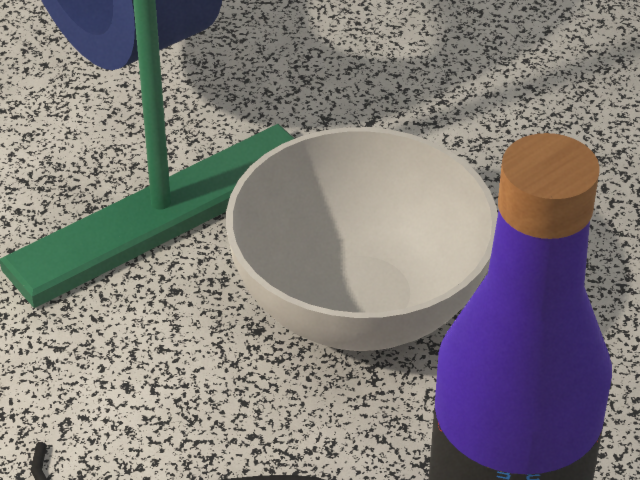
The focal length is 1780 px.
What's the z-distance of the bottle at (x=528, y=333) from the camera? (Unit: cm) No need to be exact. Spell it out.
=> Fifty-eight centimetres
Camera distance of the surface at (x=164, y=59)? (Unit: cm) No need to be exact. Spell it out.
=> Ninety-five centimetres
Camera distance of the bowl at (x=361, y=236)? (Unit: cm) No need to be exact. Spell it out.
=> Eighty-four centimetres
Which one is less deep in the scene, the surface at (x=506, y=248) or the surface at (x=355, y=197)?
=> The surface at (x=506, y=248)
